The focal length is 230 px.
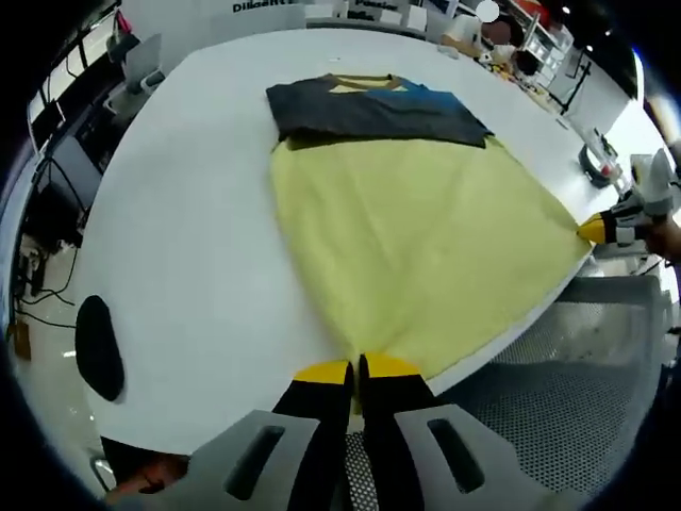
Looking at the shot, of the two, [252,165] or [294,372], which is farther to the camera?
[252,165]

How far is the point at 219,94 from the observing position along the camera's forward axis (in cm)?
26.9

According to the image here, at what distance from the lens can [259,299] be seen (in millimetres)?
152

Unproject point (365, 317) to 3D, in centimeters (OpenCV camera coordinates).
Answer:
(1.3, 4.0, 14.0)

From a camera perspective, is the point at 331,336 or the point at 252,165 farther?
the point at 252,165

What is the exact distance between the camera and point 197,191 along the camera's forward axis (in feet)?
0.604

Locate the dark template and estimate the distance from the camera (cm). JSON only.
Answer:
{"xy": [372, 106], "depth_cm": 25.9}

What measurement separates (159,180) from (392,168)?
0.266m

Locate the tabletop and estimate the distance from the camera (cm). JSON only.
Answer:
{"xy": [192, 234], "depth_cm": 16.6}

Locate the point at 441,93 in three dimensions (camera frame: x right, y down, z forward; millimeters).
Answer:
(182, -308, 320)

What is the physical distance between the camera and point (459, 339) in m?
0.144

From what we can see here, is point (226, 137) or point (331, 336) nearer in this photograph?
point (331, 336)

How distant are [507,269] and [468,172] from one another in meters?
0.123

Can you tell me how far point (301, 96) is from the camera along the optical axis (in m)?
0.254

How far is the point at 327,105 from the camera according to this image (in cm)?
24.8

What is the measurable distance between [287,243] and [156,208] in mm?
159

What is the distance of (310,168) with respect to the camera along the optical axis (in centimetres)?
19.4

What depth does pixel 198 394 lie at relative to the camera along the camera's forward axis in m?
0.116

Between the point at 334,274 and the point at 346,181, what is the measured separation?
3.41 inches
